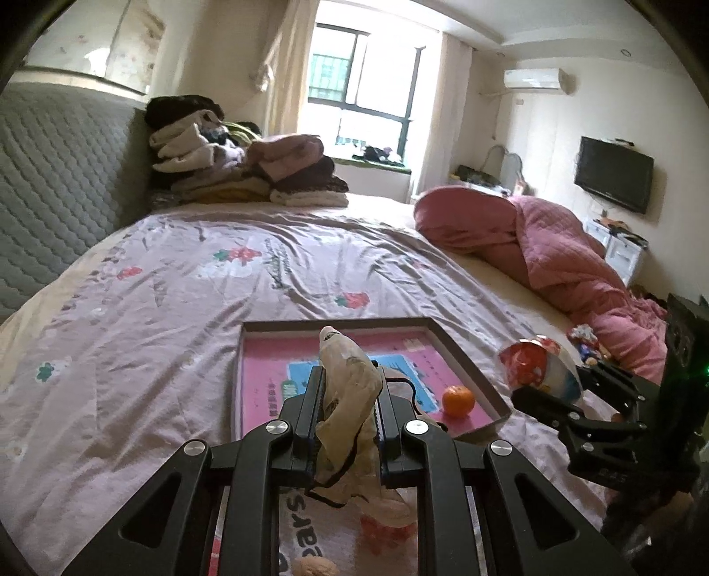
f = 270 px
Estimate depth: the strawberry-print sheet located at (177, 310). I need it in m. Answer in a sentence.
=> It's 0.385 m away.
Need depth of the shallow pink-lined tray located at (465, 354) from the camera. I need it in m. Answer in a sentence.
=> That's 0.364 m.
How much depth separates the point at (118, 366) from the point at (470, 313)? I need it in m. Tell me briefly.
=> Looks like 0.278 m.
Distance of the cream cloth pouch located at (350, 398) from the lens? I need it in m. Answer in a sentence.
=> The camera is 0.090 m from the cream cloth pouch located at (350, 398).
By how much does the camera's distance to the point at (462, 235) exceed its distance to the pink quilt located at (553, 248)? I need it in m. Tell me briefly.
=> by 0.231 m
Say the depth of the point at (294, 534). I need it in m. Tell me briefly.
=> Roughly 0.161 m.
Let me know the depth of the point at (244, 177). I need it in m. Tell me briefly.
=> 1.128 m or so.
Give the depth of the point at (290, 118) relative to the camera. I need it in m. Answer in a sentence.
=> The depth is 2.055 m.
